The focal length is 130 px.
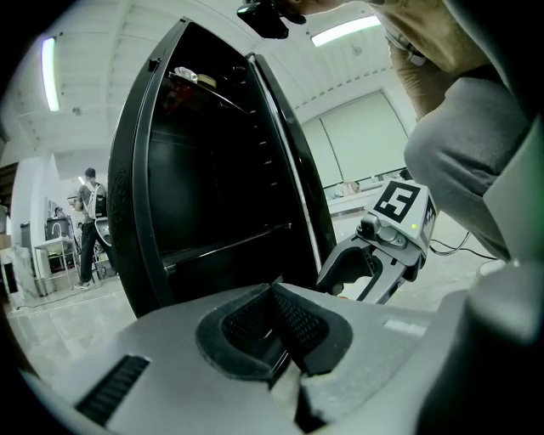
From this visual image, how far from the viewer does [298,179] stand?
1.156 feet

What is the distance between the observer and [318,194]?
34.8 cm

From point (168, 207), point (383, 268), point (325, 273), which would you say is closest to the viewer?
point (383, 268)

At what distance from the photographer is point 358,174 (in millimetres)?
2758

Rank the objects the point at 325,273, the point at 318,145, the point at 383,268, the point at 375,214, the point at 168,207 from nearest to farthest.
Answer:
the point at 383,268 → the point at 375,214 → the point at 325,273 → the point at 168,207 → the point at 318,145

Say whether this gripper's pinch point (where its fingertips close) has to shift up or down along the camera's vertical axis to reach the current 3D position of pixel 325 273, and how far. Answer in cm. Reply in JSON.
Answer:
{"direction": "down", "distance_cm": 3.4}

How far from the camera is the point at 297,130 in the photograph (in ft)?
1.107

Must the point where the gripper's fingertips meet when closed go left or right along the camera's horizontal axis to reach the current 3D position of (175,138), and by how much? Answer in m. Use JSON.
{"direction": "left", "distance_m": 0.361}

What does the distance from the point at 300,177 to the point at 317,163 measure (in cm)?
338.4

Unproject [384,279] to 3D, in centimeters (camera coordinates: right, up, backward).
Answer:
(12.2, -6.7, -10.7)

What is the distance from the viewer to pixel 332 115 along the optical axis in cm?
272.1

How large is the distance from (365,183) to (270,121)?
3.319 metres

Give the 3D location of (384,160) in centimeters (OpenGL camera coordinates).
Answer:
(261.6, 136.6, -231.1)

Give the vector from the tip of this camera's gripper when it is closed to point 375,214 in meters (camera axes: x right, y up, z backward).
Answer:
(0.130, 0.058, -0.038)

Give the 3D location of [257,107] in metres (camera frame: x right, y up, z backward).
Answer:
(-0.052, 0.377, -0.357)

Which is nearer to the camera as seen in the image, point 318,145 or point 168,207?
point 168,207

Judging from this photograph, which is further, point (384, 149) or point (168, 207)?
point (384, 149)

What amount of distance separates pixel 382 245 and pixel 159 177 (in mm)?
546

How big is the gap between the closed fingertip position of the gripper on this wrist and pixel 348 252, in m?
0.130

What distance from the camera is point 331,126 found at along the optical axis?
111.20 inches

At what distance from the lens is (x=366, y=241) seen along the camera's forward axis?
161mm

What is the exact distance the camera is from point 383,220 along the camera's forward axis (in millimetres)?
134

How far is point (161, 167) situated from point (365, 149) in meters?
3.737

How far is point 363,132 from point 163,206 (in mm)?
3918

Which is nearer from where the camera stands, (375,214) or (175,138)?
(375,214)

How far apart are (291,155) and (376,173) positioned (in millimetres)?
3352

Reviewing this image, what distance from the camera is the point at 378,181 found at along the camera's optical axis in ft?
8.233
